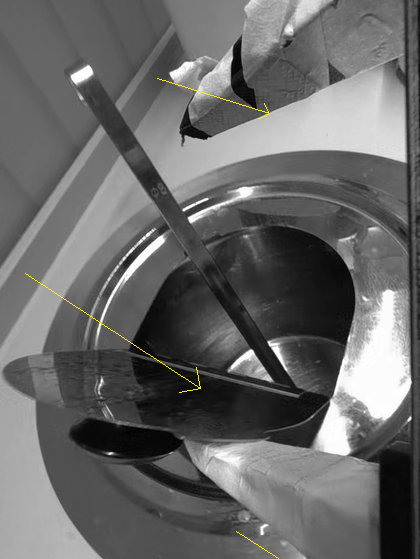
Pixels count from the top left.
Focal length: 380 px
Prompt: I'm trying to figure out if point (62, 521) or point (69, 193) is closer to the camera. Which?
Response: Point (62, 521).

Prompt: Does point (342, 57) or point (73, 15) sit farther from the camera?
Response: Point (73, 15).

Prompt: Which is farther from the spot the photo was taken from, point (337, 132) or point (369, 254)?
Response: Point (337, 132).

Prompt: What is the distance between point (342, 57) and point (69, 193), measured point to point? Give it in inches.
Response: 12 inches.

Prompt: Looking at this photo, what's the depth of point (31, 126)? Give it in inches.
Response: 13 inches.

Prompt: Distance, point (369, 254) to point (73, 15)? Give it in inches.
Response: 13 inches.

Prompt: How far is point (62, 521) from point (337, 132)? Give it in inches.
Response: 13 inches.

